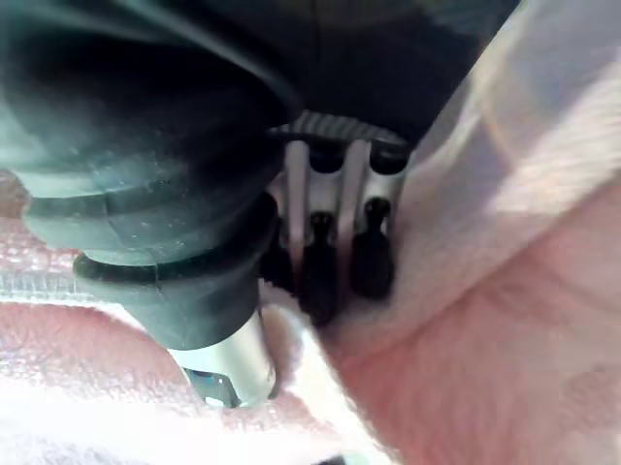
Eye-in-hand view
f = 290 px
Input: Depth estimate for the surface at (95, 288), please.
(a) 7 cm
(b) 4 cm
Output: (a) 7 cm
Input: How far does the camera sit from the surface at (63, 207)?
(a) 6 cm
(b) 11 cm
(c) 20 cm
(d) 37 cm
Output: (a) 6 cm
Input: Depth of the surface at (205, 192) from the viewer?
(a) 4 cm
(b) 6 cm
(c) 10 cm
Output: (b) 6 cm
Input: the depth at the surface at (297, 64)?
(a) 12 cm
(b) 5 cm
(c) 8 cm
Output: (c) 8 cm
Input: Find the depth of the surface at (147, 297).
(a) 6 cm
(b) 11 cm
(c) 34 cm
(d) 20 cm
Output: (a) 6 cm
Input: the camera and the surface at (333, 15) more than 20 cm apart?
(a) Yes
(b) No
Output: (b) No
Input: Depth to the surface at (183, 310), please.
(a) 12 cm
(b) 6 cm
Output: (b) 6 cm
